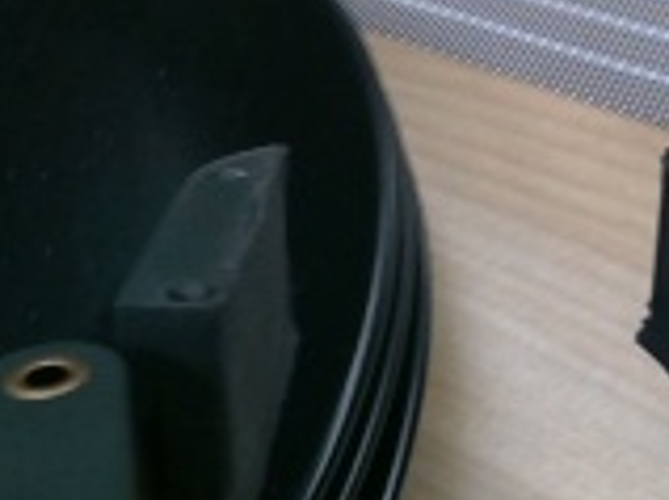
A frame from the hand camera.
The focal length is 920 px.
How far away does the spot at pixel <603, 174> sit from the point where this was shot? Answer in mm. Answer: 191
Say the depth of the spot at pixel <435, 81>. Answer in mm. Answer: 218
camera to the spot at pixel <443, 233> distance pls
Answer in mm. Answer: 195
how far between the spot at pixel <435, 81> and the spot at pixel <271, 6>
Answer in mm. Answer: 46
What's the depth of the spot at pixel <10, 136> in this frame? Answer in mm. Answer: 220
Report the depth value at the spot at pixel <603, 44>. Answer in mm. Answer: 210
